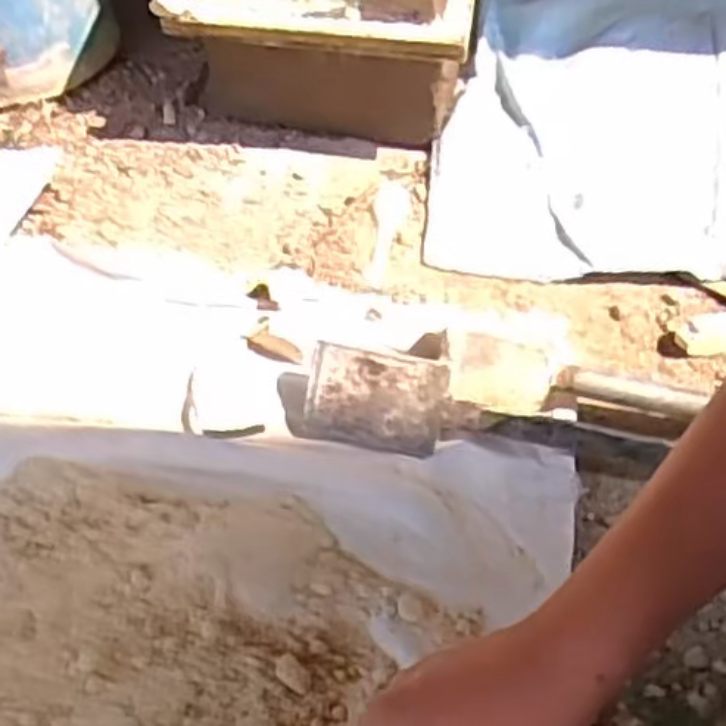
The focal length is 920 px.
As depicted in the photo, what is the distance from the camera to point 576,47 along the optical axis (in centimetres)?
87.8

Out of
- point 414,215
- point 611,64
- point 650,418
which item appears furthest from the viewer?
point 611,64

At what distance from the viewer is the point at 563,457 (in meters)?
0.617

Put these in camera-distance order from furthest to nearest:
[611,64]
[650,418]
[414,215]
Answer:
[611,64] → [414,215] → [650,418]

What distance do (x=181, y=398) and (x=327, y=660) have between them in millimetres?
219

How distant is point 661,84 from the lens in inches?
33.05

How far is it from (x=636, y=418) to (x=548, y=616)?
11.12 inches

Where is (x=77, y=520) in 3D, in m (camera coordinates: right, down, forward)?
(-0.180, 0.101, 0.583)

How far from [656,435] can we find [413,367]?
7.09 inches

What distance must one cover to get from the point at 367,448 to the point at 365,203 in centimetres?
22.8

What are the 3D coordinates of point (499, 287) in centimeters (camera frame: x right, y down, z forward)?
(10.9, -5.8, 72.8)

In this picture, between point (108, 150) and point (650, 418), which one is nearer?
point (650, 418)

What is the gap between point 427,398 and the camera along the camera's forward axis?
24.22 inches

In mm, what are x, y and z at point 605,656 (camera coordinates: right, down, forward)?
(101, 121, 373)

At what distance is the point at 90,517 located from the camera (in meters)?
0.581

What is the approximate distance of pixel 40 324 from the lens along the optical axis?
2.300 feet

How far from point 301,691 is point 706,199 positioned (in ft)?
1.686

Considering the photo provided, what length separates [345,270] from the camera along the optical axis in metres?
0.721

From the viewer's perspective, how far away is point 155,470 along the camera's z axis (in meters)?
0.624

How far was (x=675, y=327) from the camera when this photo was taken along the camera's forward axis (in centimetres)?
68.8

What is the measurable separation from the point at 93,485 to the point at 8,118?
1.333ft
